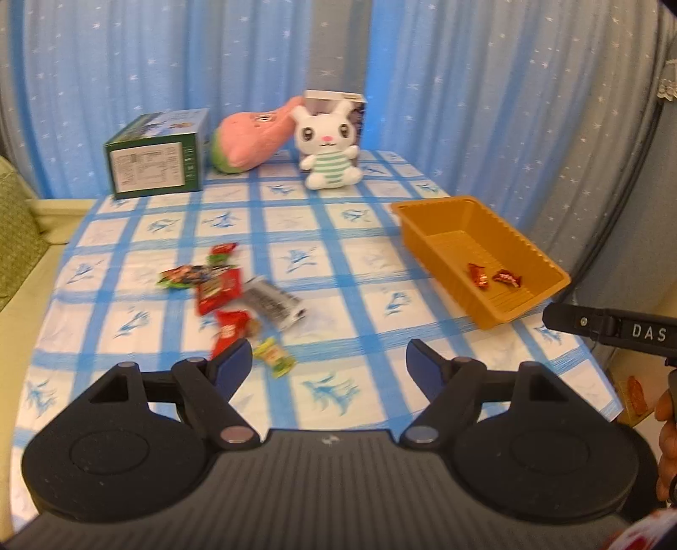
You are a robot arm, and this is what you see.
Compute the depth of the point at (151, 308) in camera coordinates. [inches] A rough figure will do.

14 in

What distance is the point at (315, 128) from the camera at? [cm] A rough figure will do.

59 cm

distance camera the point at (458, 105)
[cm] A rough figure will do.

81 cm

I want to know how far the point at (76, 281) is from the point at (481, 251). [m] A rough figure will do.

0.70 m

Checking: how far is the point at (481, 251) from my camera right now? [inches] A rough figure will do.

22 in

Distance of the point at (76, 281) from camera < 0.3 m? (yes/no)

no

